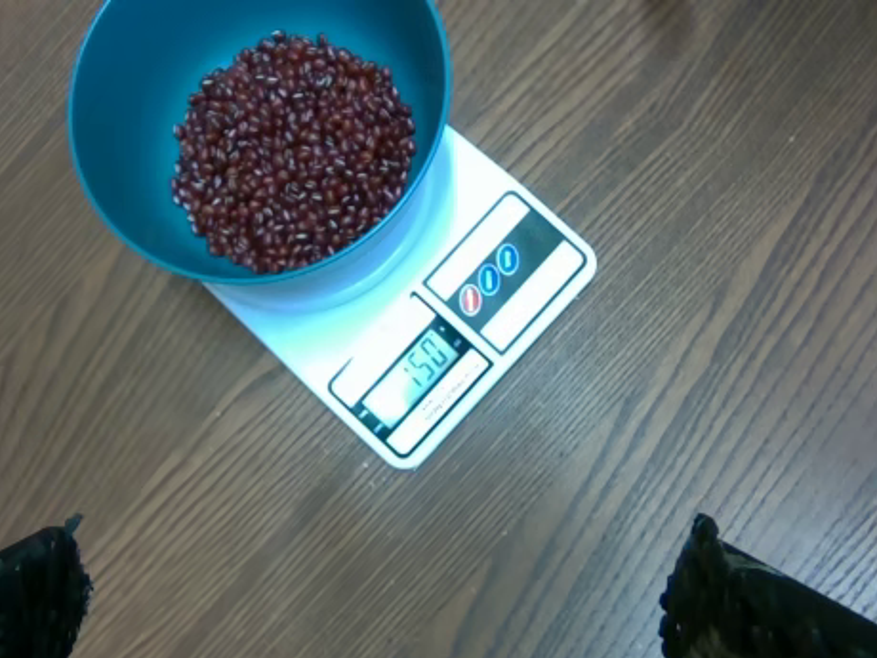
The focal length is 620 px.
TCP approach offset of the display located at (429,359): 21.3 cm
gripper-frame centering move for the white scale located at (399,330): right 0.6 cm, then down 6.3 cm
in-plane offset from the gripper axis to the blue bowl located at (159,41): left 11.2 cm, then up 7.3 cm
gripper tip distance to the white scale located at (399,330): 23.0 cm
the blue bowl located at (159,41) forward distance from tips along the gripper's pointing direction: 26.5 cm
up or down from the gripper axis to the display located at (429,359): down
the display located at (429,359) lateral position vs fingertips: right 2.2 cm
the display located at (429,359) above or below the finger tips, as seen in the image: above
